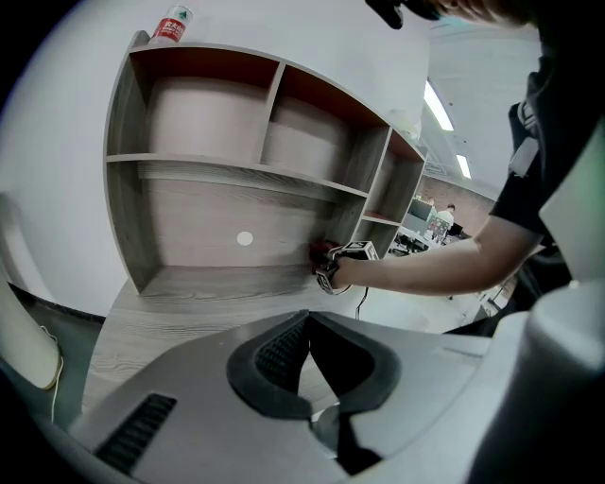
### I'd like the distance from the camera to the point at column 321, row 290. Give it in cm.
48.4cm.

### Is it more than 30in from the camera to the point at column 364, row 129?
No.

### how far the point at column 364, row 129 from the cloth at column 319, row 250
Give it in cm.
43.0cm.

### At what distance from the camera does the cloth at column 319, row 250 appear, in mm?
475mm.

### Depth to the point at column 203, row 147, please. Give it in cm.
27.1cm.

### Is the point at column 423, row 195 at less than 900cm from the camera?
Yes.

